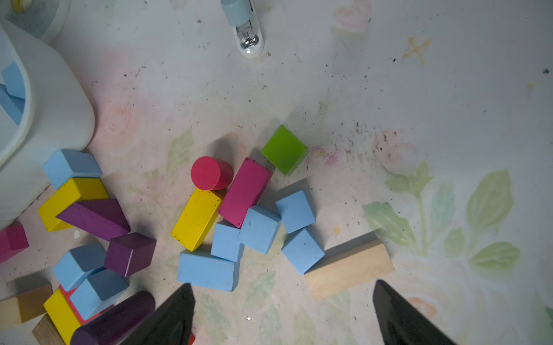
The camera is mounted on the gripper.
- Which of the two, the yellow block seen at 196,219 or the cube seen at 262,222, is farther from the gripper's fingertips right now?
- the yellow block
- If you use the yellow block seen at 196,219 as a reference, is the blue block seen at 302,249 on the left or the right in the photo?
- right
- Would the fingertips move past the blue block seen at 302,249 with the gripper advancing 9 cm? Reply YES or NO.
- YES
